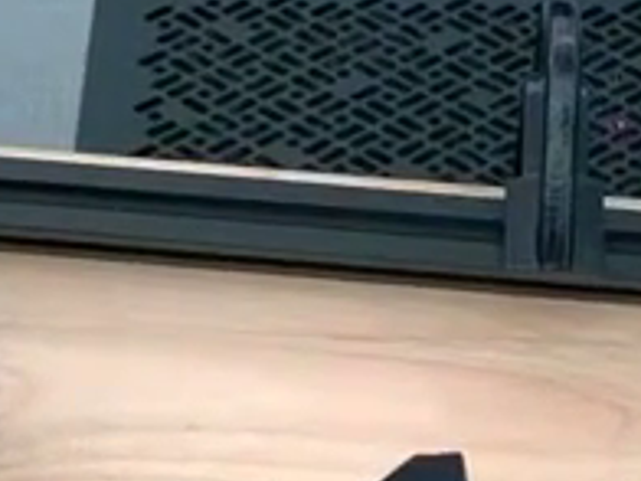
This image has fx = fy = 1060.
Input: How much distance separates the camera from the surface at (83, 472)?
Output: Depth: 285 mm.
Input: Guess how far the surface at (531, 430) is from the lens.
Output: 274 mm.
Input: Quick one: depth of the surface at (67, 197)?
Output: 310 mm, roughly.
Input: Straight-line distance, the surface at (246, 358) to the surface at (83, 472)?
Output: Estimated: 51 mm.
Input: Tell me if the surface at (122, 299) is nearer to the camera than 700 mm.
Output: Yes.
